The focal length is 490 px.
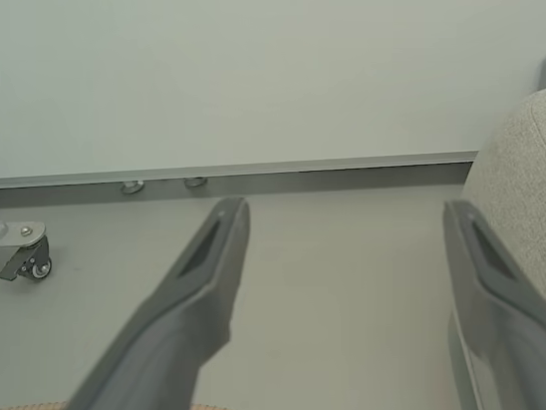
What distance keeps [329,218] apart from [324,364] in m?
0.25

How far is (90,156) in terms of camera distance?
799 millimetres

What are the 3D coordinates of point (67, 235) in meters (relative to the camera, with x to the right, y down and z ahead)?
(-0.332, 0.049, 0.842)

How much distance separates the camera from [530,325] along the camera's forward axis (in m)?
0.07

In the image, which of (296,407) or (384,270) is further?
(384,270)

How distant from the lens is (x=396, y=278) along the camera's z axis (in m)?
0.66

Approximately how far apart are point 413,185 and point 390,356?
0.32 m

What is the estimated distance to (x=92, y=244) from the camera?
0.82m

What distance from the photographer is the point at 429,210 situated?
74.2 centimetres

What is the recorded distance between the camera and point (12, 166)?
0.82m

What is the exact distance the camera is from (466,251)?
0.09 metres

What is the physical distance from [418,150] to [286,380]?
0.38 meters

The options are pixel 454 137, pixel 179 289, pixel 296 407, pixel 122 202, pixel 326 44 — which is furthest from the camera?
pixel 122 202

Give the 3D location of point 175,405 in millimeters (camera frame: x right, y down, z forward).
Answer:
(-14, 30, 77)

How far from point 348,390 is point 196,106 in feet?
1.42

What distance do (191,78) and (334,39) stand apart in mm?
205

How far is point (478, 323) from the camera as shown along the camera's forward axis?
0.08m

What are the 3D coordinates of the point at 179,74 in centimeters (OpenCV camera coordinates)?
(-12.7, -18.0, 68.3)

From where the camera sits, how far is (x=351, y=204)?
2.574 ft

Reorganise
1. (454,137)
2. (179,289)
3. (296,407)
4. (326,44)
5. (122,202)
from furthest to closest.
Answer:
(122,202)
(454,137)
(326,44)
(296,407)
(179,289)

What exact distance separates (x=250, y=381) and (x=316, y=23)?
446 millimetres

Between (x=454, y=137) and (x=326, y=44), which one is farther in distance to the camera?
(x=454, y=137)
